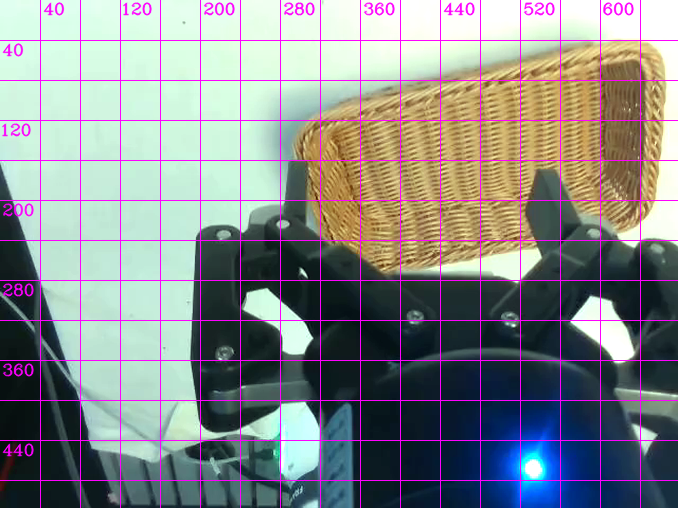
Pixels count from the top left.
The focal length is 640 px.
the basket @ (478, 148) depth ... 0.592 m
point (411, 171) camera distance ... 0.606 m
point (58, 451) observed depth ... 1.117 m
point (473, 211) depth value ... 0.631 m
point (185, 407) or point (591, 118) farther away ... point (185, 407)
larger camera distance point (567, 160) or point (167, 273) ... point (167, 273)
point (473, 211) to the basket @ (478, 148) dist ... 0.067 m
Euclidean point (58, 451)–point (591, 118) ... 0.998 m
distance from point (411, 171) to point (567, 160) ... 0.145 m
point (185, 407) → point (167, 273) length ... 0.243 m
